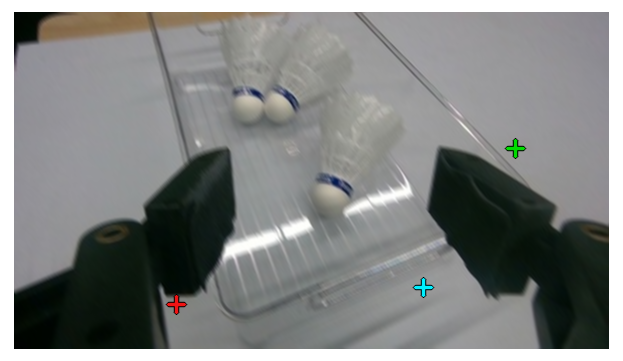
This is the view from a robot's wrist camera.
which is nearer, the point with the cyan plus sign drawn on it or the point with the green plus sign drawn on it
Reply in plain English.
Looks like the point with the cyan plus sign drawn on it.
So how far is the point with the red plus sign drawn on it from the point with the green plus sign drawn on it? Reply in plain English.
Around 302 mm.
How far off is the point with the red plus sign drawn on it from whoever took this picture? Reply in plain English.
About 175 mm from the camera.
